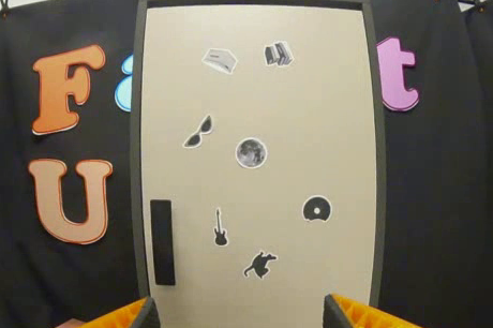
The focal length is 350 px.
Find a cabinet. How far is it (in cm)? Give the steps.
Pixel: (257, 207)
Opposite edges: (136, 195), (383, 190)
Size in the image = √((383 − 136)² + (195 − 190)²) = 247 px
Actual size ≈ 36.7 cm
Distance from the camera = focal length × actual size / size in the image = 350 × 36.7 / 247 = 52.0 cm
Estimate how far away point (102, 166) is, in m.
0.99
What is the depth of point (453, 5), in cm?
108.0
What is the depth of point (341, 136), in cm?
50.2
